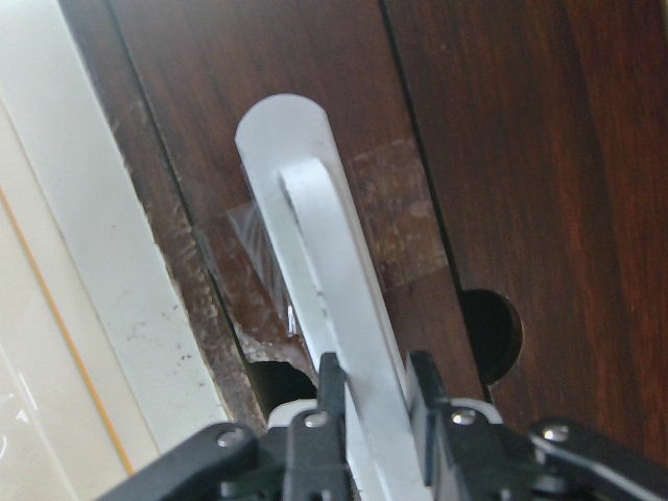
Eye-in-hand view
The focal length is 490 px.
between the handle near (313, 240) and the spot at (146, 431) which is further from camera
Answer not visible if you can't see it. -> The spot at (146, 431) is further.
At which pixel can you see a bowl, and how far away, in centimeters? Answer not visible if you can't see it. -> not visible
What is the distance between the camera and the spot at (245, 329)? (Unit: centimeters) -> Maybe 16.5 cm.
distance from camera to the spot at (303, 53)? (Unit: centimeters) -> Looks like 15.3 cm.
